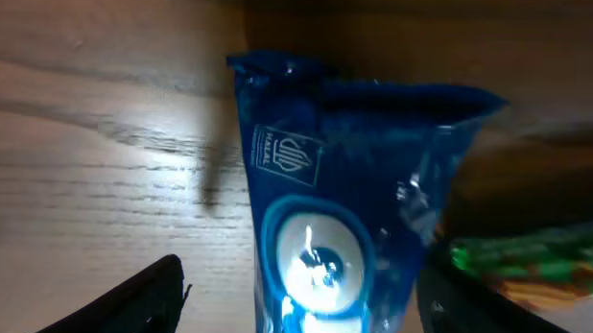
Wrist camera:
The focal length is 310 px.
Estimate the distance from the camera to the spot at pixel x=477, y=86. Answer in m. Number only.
0.089
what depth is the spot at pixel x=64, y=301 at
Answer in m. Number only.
0.133
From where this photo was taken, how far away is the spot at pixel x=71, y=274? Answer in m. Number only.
0.125
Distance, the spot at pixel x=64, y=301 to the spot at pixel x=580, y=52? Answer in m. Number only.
0.206
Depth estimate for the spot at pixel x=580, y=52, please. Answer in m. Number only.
0.085
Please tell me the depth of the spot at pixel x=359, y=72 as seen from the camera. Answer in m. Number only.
0.087
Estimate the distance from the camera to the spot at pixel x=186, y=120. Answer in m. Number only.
0.093
